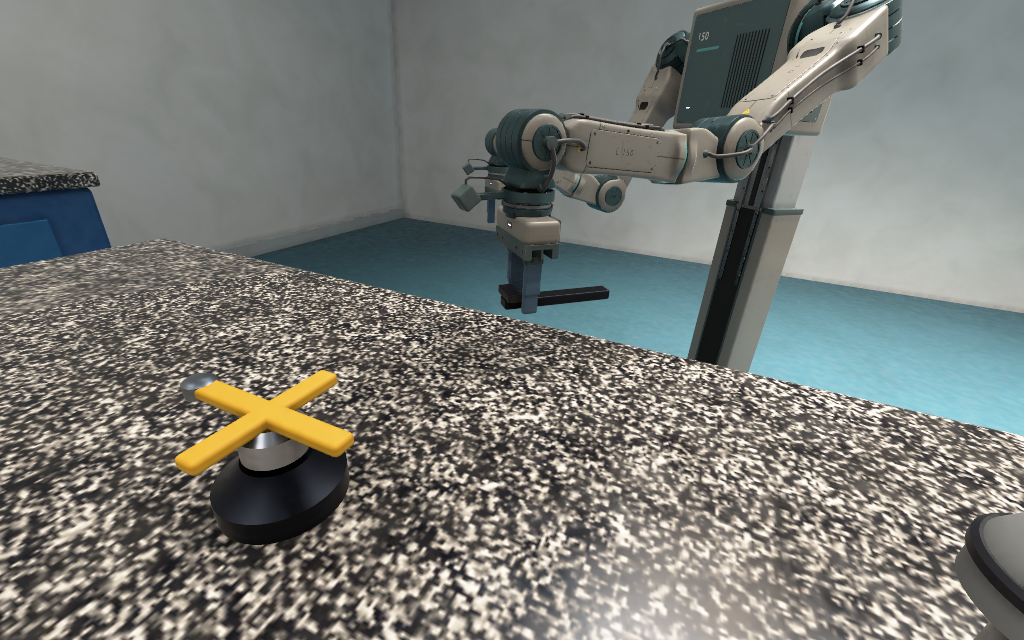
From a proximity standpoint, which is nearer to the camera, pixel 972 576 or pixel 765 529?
pixel 972 576

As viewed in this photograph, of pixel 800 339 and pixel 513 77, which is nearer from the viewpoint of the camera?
pixel 800 339

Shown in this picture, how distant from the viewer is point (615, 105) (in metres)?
3.755

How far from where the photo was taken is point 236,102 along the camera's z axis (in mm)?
3085

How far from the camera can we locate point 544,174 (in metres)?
0.511

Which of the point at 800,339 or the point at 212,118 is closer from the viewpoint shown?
the point at 800,339

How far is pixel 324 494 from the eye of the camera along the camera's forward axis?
342mm

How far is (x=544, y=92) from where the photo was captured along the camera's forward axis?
155.71 inches

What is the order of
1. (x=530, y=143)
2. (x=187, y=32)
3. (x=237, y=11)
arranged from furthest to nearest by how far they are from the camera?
(x=237, y=11)
(x=187, y=32)
(x=530, y=143)

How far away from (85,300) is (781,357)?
2.742 metres

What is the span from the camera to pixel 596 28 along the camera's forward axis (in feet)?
11.808

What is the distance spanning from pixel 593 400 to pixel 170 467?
1.442ft

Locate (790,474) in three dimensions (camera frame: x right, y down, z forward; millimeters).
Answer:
(280, 155, 422)

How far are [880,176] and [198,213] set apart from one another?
507.8 centimetres

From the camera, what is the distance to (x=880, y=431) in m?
0.494

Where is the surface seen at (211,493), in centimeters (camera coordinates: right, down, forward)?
(-24.2, 14.0, 33.8)

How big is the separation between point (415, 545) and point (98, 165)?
3349 mm

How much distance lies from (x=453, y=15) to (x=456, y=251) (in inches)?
90.35

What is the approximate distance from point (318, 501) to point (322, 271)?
10.455 feet

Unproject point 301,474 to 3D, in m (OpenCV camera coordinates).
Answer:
(-0.170, 0.125, 0.339)

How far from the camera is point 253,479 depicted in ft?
1.072

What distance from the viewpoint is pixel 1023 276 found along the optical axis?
10.136ft

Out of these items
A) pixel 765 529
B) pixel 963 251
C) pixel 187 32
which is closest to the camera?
pixel 765 529
